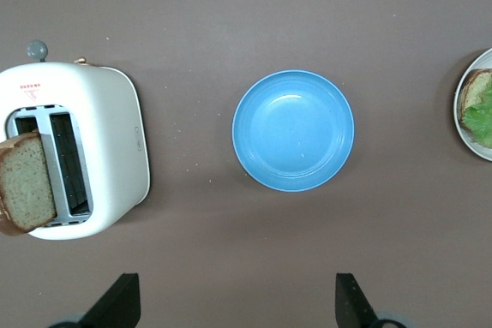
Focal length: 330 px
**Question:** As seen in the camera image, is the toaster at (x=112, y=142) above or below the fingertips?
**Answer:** above

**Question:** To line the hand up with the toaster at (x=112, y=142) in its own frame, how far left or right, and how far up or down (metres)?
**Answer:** 0.180 left, 0.054 up

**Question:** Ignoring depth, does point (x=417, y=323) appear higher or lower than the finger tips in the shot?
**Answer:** lower

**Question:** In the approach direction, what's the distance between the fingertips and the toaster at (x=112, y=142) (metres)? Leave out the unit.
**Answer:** 0.269

